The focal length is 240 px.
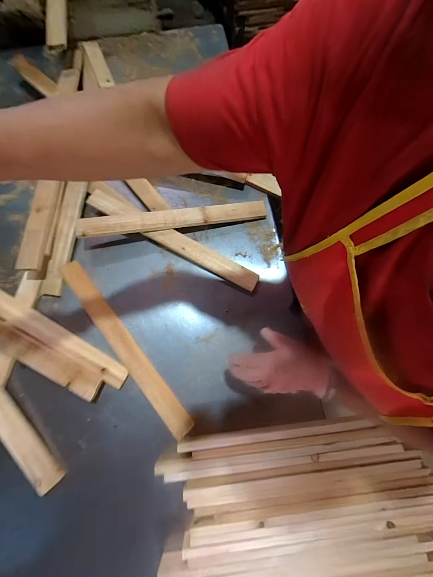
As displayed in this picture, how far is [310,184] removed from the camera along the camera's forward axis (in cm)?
22.7

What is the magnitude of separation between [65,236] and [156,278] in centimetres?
27.4

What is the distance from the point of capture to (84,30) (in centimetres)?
89.5

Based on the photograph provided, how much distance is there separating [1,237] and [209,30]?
102.8 cm

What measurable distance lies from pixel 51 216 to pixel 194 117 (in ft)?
1.90

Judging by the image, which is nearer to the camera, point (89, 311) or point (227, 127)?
point (227, 127)

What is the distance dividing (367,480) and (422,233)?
1.875ft

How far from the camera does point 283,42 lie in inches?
6.92

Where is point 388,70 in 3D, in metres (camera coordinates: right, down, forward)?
(0.103, -0.131, 0.144)

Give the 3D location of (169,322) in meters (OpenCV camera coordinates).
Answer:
(-0.120, 0.085, 0.608)

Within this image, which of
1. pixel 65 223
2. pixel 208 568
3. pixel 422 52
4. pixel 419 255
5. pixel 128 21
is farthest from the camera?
pixel 128 21

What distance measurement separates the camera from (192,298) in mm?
634

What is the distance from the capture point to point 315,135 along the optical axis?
0.634 feet

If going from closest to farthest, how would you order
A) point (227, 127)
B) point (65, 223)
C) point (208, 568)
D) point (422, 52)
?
point (422, 52) → point (227, 127) → point (208, 568) → point (65, 223)

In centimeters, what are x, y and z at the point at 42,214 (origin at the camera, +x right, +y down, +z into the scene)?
(-44.8, -19.2, 62.0)

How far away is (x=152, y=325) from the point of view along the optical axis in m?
0.60

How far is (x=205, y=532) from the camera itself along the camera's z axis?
47.6 cm

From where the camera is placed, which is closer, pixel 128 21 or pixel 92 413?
pixel 92 413

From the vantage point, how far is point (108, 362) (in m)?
0.58

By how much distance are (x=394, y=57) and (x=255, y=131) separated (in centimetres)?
9.4

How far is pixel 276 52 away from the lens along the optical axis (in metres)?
0.18

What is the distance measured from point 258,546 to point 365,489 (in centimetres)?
24.4

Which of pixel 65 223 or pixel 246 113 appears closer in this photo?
pixel 246 113
